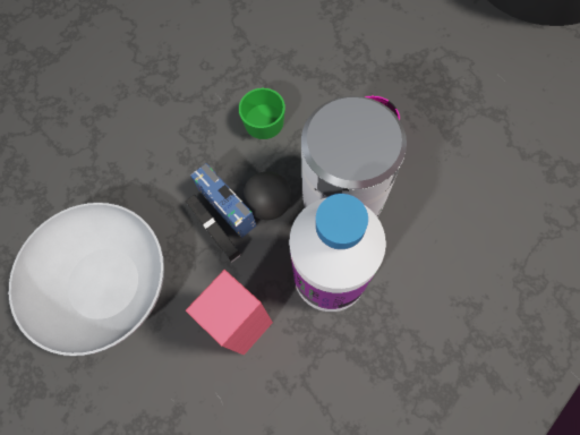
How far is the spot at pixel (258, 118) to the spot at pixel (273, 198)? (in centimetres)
10.7 cm
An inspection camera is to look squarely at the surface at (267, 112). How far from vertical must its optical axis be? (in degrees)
1°
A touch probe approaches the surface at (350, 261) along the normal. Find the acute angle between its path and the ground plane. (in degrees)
32°
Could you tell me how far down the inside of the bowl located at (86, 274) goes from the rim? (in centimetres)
3.2 cm
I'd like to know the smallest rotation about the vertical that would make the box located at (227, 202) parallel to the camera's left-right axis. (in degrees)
48°
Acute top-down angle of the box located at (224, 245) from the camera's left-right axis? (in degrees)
52°
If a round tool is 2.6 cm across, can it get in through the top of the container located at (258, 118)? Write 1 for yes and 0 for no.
1
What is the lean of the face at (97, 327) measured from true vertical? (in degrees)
59°
